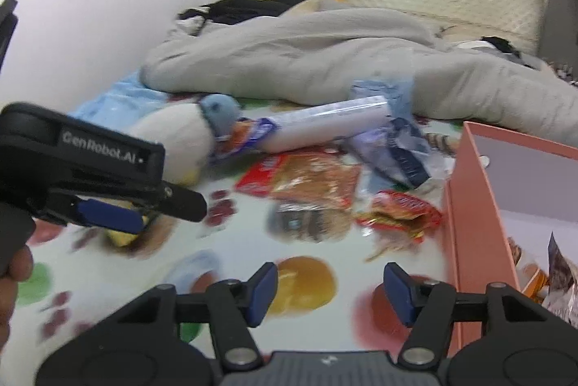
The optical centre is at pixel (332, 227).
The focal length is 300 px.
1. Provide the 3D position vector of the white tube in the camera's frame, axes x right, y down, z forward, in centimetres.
(-2.0, -10.8, 45.3)
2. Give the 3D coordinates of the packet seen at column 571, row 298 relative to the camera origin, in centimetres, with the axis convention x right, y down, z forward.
(19.6, 8.3, 17.8)
